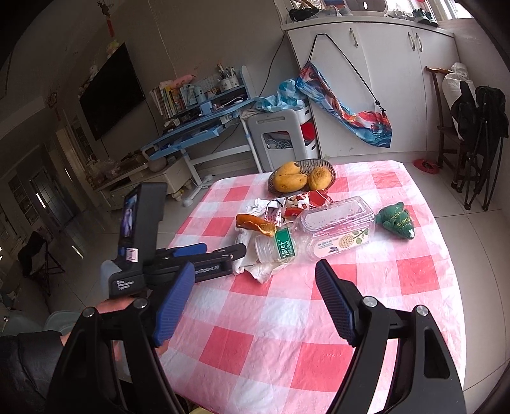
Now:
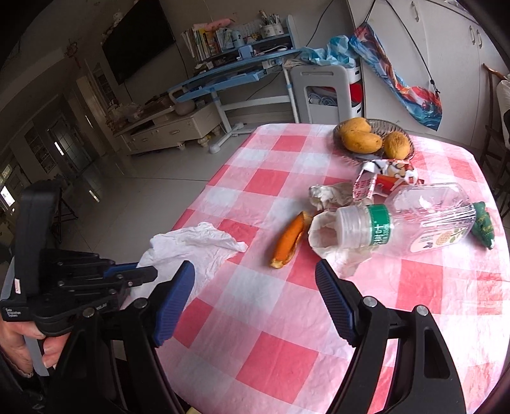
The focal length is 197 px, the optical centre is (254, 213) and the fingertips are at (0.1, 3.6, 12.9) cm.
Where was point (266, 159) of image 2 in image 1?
[219, 209]
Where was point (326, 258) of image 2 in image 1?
[253, 271]
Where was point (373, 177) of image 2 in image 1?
[278, 211]
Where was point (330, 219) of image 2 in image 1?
[253, 244]
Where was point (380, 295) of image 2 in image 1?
[297, 292]
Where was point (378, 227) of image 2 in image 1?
[281, 243]
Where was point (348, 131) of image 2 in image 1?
[277, 176]
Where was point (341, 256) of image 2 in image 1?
[264, 269]
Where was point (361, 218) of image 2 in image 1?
[269, 240]
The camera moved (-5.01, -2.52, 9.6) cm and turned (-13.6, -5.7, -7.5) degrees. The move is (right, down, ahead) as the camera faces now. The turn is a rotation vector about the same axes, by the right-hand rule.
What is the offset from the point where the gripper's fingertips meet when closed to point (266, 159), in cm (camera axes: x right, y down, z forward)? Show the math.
In image 1: (219, 209)
Lens distortion: too large to triangulate
Depth by eye ≈ 33.4 cm
Right of the camera ≈ 2.1 cm
Down from the camera ≈ -9.5 cm
From the fingertips = (right, down, depth) − fingertips = (2.1, -9.5, 33.4) − (0.1, 3.6, 12.9) = (2.0, -13.1, 20.5) cm
Between the fingers? no
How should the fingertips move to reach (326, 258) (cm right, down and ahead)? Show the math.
In image 1: (253, 271)
Lens distortion: too large to triangulate
Depth by eye ≈ 17.5 cm
Right of the camera ≈ 6.8 cm
Down from the camera ≈ 4.2 cm
From the fingertips = (right, down, depth) − fingertips = (6.8, 4.2, 17.5) − (0.1, 3.6, 12.9) = (6.7, 0.6, 4.6) cm
Between the fingers? no
